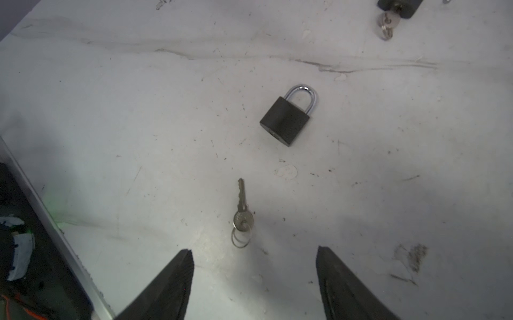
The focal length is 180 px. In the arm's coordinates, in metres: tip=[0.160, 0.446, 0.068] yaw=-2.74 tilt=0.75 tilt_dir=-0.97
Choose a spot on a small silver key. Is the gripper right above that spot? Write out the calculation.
Small silver key: at (243, 218)
Going straight down, the gripper lands at: (263, 240)
Error right in the image ≈ -0.015 m
Error up in the image ≈ 0.015 m
Image right, in the arm's axes = (cos(yaw), sin(yaw)) = (cos(-2.74), sin(-2.74)) = (-0.920, -0.391)
Image up, in the arm's axes = (-sin(yaw), cos(yaw)) = (0.391, -0.920)
Move = error right × image right + error up × image up = -0.015 × (-0.920, -0.391) + 0.015 × (0.391, -0.920) = (0.020, -0.008) m
Target = tip + move = (0.160, 0.446) + (0.020, -0.008) = (0.180, 0.438) m
Length of the move = √(0.020² + (-0.008)²) = 0.022 m
Lined up (within 0.02 m)? 0.022 ≥ 0.02, so no
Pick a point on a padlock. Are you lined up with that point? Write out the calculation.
Padlock: at (284, 120)
Going straight down, the gripper lands at: (263, 240)
Error right in the image ≈ 0.021 m
Error up in the image ≈ 0.088 m
Image right, in the arm's axes = (cos(yaw), sin(yaw)) = (cos(-2.74), sin(-2.74)) = (-0.920, -0.391)
Image up, in the arm's axes = (-sin(yaw), cos(yaw)) = (0.391, -0.920)
Move = error right × image right + error up × image up = 0.021 × (-0.920, -0.391) + 0.088 × (0.391, -0.920) = (0.015, -0.089) m
Target = tip + move = (0.160, 0.446) + (0.015, -0.089) = (0.175, 0.357) m
Length of the move = √(0.015² + (-0.089)²) = 0.090 m
Lined up (within 0.02 m)? 0.090 ≥ 0.02, so no
